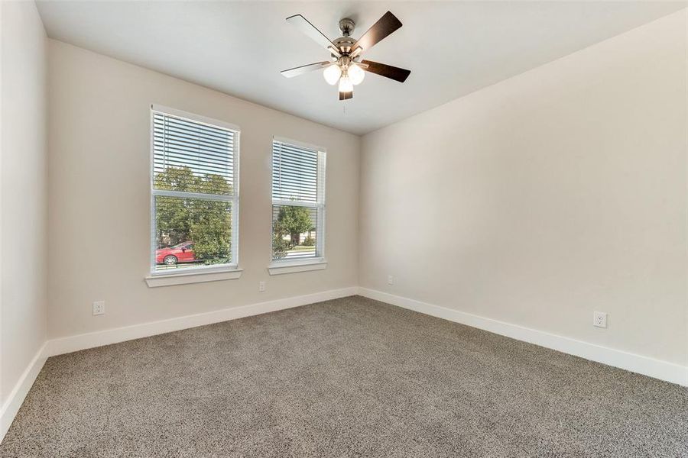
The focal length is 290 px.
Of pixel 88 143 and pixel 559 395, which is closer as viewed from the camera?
pixel 559 395

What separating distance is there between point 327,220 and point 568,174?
2793mm

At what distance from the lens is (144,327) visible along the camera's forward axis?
2701mm

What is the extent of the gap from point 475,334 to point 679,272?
5.10 feet

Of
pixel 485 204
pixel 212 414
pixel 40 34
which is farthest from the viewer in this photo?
pixel 485 204

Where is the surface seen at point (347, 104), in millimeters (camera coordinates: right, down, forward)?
(41, -1475, 3395)

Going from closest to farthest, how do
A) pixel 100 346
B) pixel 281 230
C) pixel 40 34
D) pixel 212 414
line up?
pixel 212 414
pixel 40 34
pixel 100 346
pixel 281 230

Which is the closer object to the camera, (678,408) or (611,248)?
(678,408)

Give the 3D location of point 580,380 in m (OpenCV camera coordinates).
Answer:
(1.68, 1.08, 2.03)

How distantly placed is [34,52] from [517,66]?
148 inches

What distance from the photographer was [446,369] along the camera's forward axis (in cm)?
217

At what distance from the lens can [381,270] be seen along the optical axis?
420 centimetres

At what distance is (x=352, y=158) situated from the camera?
4.46 m

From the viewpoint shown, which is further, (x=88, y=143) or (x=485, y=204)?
(x=485, y=204)

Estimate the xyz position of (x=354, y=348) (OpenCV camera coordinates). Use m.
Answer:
(0.09, 1.06, 2.53)

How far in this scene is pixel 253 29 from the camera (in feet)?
7.04

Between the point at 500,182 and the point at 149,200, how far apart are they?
346 centimetres

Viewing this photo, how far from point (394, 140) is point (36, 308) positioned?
3.95m

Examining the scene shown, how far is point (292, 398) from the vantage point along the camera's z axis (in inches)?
69.9

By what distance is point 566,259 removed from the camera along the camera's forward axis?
8.19 ft

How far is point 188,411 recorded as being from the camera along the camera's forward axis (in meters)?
1.63

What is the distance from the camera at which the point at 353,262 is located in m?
4.53

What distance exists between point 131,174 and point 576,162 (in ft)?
12.9
